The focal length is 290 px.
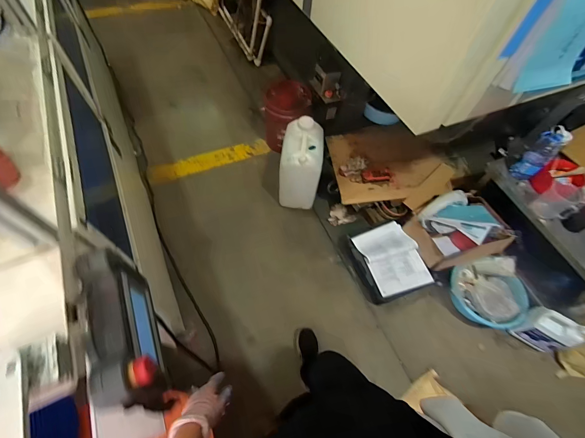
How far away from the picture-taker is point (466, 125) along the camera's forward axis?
1.38 m

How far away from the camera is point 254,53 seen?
8.012 ft

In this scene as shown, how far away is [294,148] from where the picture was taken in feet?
4.86

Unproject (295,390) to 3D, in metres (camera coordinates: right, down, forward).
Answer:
(0.013, 0.744, 1.248)

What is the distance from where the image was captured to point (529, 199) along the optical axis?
1338 mm

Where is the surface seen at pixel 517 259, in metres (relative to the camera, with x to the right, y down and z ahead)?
(1.255, 0.228, 1.610)

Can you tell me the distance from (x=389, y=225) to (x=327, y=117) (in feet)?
2.52

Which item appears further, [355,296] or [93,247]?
[355,296]

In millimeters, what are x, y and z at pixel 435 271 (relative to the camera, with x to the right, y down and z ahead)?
(736, 268, 1482)

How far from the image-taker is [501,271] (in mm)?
1495

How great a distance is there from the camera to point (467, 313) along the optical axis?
1.41 meters

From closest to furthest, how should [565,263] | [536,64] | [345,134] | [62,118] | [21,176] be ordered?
[21,176]
[62,118]
[536,64]
[565,263]
[345,134]

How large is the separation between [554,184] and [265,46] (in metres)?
2.14

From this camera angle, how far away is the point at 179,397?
2.438ft

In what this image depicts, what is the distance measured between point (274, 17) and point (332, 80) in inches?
37.86

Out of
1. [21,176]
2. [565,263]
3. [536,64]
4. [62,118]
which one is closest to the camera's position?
[21,176]

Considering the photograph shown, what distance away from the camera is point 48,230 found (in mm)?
511

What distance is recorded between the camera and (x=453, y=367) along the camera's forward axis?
1.39 meters

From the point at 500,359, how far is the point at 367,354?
633mm

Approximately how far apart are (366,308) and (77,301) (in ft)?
4.18

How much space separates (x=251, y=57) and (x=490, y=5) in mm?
2133

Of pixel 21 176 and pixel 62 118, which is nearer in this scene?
pixel 21 176
